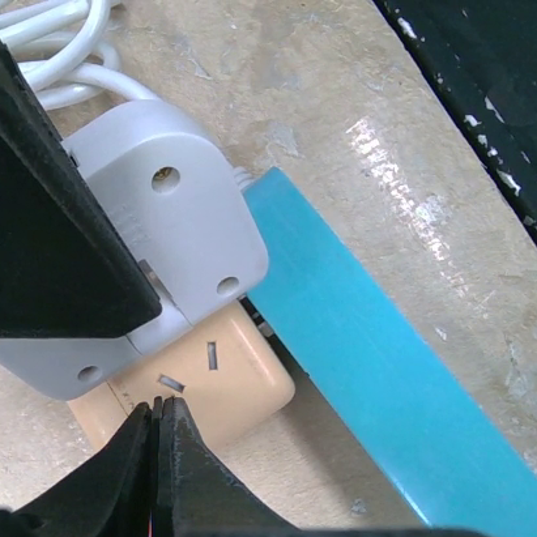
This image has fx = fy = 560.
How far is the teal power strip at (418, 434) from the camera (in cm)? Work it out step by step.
Physical size ≈ 3.1 cm
Edge pixels: (379, 467), (467, 393)
Size in pixels = sqrt((467 - 379)^2 + (467 - 393)^2) = 115 px
Distance from the camera = focal length * physical size / size in pixels = 560 * 3.1 / 115 = 15.1 cm
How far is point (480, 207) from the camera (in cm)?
19.9
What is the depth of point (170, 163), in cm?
11.4
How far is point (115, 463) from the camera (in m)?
0.099
